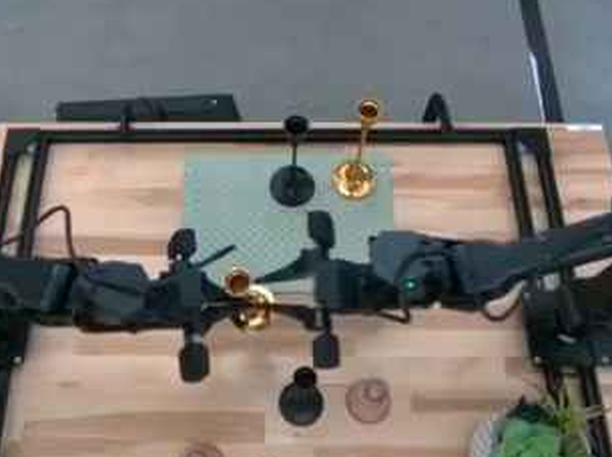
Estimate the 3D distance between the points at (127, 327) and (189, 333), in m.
0.07
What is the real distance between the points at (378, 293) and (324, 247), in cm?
9.1
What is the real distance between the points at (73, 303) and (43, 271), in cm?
6.1
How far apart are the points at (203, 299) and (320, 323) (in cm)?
15.0
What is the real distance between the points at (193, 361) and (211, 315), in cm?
6.1
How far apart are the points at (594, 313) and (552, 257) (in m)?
0.25
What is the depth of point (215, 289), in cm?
77.9
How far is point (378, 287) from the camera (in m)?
0.74
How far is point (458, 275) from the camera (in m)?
0.73
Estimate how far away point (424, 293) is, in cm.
73.7
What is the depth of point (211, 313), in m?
0.76
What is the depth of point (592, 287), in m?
0.87
